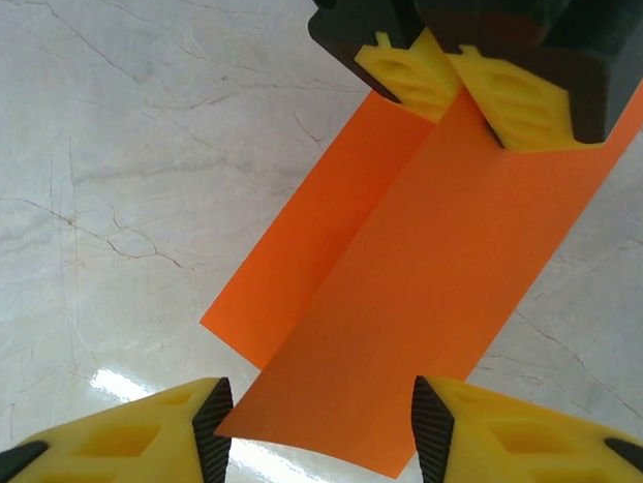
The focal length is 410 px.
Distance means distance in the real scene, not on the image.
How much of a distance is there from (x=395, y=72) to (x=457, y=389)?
70 millimetres

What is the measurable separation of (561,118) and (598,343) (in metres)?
0.113

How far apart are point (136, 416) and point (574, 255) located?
159mm

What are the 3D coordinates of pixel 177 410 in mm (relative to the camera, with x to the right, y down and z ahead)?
(-26, 31, 73)

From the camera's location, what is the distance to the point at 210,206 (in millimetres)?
167

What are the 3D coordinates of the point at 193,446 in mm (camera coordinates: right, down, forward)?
(-21, 34, 67)

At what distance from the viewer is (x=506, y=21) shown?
54 millimetres

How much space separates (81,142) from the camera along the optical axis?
0.173 meters

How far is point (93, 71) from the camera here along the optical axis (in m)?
0.177

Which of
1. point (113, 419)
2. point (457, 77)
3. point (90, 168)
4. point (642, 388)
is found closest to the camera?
point (113, 419)

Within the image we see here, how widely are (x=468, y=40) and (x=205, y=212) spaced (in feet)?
0.415

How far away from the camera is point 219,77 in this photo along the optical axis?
17.4 centimetres

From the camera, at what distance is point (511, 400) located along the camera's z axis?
7.6cm

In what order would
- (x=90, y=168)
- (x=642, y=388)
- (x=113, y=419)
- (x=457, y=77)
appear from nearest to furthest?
1. (x=113, y=419)
2. (x=457, y=77)
3. (x=642, y=388)
4. (x=90, y=168)

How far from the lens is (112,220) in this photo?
0.550 feet

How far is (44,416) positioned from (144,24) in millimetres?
171

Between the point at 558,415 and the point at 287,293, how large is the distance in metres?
0.105

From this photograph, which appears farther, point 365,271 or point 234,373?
point 234,373

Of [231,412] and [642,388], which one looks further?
[642,388]

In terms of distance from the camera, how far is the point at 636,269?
15.6 cm

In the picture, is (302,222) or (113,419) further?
(302,222)

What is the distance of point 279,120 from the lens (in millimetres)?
170

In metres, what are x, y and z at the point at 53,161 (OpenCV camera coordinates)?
(-0.116, -0.034, 0.172)
